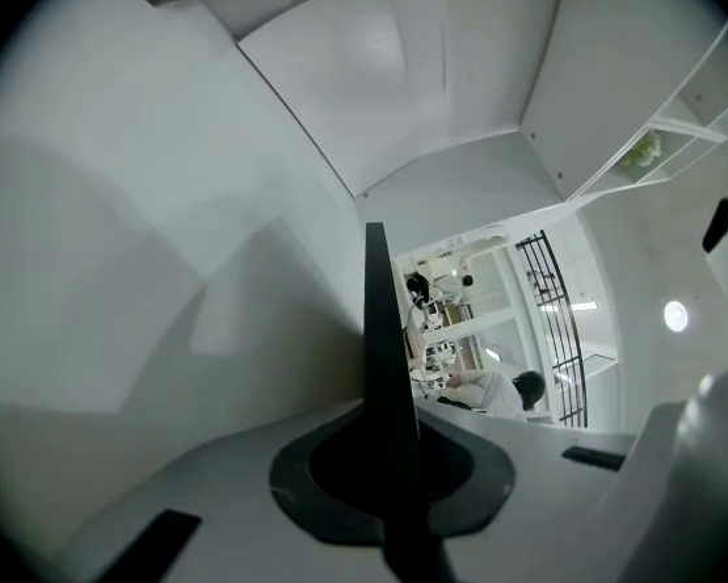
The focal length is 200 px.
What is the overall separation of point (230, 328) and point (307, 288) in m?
0.08

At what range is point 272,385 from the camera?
95 millimetres

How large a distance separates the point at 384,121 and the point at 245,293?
40.4cm

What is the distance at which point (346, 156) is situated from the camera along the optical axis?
362 millimetres

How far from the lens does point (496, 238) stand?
1309mm

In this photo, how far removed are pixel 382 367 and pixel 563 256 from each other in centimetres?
530.5

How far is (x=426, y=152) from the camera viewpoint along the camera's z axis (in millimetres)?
435

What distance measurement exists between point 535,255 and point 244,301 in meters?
4.85

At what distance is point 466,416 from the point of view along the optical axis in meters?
0.07

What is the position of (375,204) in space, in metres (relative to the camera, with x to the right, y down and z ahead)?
(0.027, -0.218, 0.472)

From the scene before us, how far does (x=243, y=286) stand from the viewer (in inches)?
3.99

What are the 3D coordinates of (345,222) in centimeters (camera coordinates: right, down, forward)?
(-3.4, -12.4, 34.8)

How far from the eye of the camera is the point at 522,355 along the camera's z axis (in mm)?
3025

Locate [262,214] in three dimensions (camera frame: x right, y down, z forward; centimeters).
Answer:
(-7.4, -5.6, 13.4)

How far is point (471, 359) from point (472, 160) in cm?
435.8

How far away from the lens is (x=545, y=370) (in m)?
2.71

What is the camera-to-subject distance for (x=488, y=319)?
3.28 metres

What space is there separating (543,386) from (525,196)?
1.05 m

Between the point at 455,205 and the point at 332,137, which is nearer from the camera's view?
the point at 332,137

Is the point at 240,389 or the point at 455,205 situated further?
the point at 455,205

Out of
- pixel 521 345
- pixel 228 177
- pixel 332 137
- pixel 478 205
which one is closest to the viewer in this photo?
pixel 228 177

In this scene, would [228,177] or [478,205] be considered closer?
[228,177]

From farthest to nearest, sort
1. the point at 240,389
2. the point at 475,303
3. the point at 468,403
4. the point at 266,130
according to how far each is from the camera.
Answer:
the point at 475,303
the point at 468,403
the point at 266,130
the point at 240,389
